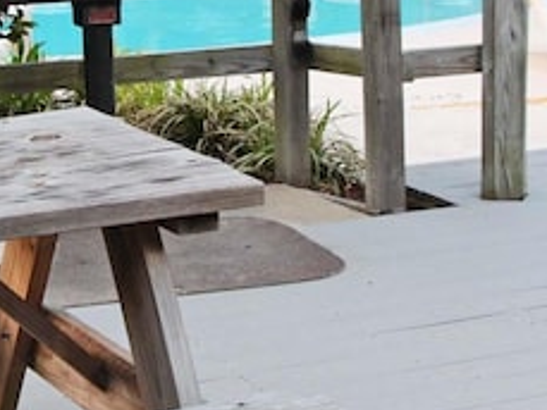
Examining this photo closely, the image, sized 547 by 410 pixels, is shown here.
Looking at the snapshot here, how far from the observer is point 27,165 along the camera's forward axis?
10.3 feet

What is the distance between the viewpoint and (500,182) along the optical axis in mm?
6191

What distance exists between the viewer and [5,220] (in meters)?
2.74

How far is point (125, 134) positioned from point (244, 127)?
355cm

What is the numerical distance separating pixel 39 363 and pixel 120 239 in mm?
704

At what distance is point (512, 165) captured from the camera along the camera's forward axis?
20.3ft

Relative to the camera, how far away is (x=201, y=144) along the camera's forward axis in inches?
271

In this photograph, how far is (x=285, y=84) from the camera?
20.9 ft

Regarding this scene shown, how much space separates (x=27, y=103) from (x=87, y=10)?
1167mm

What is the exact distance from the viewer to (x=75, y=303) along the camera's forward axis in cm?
495

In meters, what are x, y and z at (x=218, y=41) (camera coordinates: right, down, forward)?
(-0.44, -1.31, 14.09)

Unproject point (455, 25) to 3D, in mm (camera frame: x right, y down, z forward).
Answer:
(1307, -1302, 12740)

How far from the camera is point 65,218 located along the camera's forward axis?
2.78 m

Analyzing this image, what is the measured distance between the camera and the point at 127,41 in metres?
14.2

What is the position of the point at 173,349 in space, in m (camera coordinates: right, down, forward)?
(-0.17, 0.24, 2.98)

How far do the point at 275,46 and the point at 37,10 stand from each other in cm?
945

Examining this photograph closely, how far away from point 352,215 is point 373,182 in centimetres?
14

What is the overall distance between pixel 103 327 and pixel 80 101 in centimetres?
221
